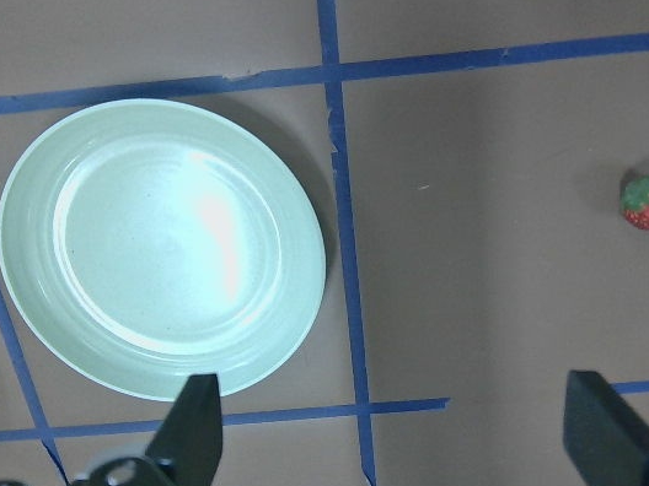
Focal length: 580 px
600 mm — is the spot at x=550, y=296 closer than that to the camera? Yep
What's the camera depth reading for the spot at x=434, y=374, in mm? 403
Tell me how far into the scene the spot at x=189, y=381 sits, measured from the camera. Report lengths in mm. 136
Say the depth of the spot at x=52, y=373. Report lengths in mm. 414
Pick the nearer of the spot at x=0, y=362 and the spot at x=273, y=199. spot at x=273, y=199
